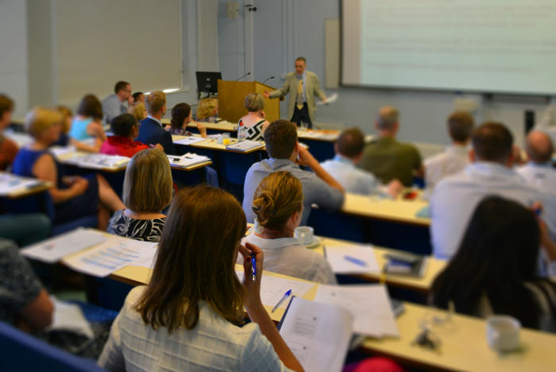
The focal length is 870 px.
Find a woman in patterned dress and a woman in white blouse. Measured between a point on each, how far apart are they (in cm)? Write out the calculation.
Woman in patterned dress: at (144, 197), depth ≈ 371.2 cm
Woman in white blouse: at (282, 228), depth ≈ 343.7 cm
Difference in the image plane ≈ 60.0 cm
Depth difference = 371.2 − 343.7 = 27.5 cm
Distance = √(difference in the image plane² + depth difference²) = √(60.0² + 27.5²) = 66.0 cm
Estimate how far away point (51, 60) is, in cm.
297.7
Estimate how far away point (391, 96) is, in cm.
264.9
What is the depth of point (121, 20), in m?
3.157
